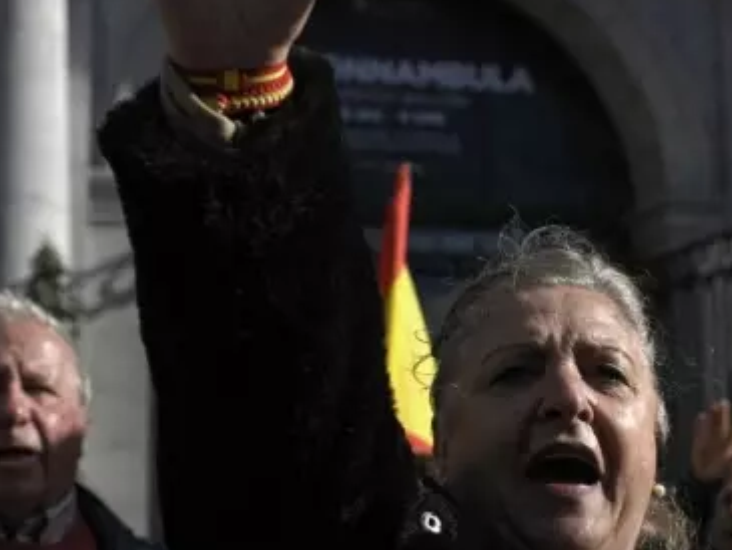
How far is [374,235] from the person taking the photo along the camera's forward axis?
12.1m

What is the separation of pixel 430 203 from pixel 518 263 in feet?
30.9

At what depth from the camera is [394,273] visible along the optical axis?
6.70 m

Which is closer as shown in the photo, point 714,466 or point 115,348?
point 714,466

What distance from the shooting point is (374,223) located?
38.3ft

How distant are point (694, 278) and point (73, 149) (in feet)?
13.4

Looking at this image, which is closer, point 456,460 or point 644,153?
point 456,460

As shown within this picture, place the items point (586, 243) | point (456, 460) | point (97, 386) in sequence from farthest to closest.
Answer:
point (97, 386) > point (586, 243) > point (456, 460)

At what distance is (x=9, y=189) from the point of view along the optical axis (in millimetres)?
9978

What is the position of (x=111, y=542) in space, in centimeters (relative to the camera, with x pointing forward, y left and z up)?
(366, 52, -55)

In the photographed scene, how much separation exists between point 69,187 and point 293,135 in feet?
29.7

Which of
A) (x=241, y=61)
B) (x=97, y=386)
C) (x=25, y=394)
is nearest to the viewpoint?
(x=241, y=61)

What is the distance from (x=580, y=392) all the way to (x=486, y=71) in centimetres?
1018

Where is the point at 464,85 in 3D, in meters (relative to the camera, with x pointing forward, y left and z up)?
(11.94, -0.68, 1.31)

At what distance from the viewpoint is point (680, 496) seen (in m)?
3.09

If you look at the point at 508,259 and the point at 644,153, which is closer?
the point at 508,259

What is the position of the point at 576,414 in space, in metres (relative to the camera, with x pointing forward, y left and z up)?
(1.97, -0.24, -0.16)

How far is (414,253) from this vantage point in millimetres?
11369

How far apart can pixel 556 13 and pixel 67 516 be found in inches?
345

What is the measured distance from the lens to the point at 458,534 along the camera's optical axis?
162 cm

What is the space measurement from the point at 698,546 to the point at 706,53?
31.5 ft

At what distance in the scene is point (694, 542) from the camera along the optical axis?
2530 millimetres

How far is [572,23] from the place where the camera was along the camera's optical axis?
1182cm
